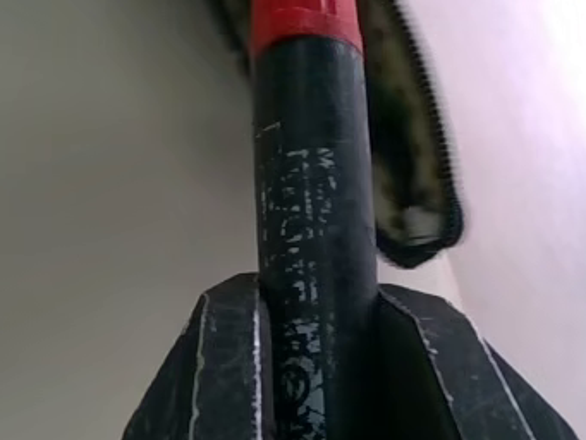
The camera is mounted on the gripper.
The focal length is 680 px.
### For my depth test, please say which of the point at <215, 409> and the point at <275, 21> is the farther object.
point at <275, 21>

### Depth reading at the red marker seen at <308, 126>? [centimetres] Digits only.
9.6

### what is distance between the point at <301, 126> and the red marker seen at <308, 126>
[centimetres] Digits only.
0.1

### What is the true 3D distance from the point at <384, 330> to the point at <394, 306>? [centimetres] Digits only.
0.3

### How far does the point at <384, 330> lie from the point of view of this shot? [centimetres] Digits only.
8.7

